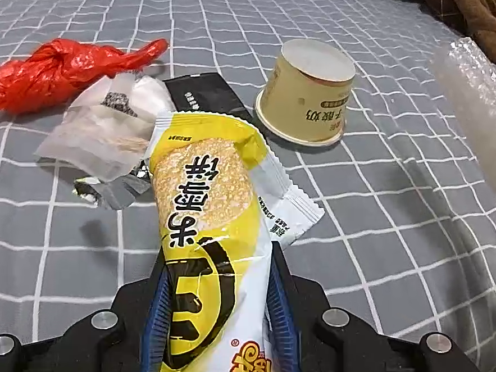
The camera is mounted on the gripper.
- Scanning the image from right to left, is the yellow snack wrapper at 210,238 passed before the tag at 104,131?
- Yes
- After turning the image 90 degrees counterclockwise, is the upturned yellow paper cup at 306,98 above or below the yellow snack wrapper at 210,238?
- Above
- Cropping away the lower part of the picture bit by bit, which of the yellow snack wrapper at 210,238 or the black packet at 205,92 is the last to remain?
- The black packet
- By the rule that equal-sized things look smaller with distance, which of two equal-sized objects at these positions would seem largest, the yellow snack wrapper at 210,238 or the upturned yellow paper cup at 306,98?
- The yellow snack wrapper
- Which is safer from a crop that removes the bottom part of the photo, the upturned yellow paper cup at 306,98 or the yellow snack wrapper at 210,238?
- The upturned yellow paper cup
